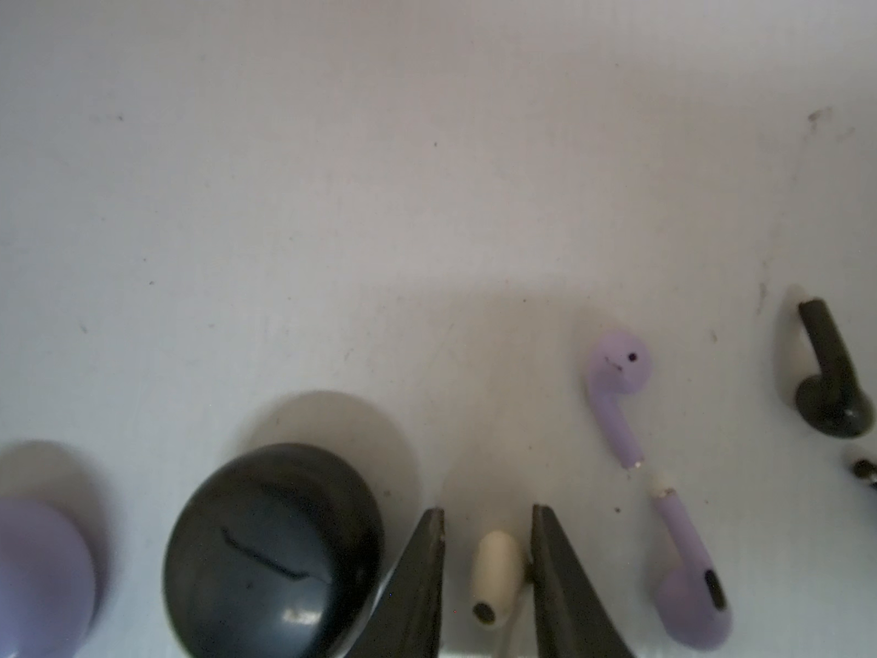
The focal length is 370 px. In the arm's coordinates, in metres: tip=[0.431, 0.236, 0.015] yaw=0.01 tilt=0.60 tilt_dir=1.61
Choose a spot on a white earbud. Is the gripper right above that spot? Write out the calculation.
White earbud: pixel (497, 569)
Spot straight below the gripper: (484, 523)
Offset right in the picture ~ 0.003 m
Offset up in the picture ~ -0.008 m
Picture right, in the arm's axes = (cos(yaw), sin(yaw)) = (cos(0.01), sin(0.01)) = (1.000, 0.010)
Picture up, in the arm's axes = (-sin(yaw), cos(yaw)) = (-0.010, 1.000)
Move = offset right * picture right + offset up * picture up = 0.003 * (1.000, 0.010) + (-0.008) * (-0.010, 1.000) = (0.003, -0.008) m
Target = tip + move = (0.431, 0.236) + (0.003, -0.008) = (0.434, 0.228) m
Distance to move = sqrt(0.003**2 + (-0.008)**2) = 0.009 m
Lined up (within 0.02 m)? 0.009 < 0.02, so yes
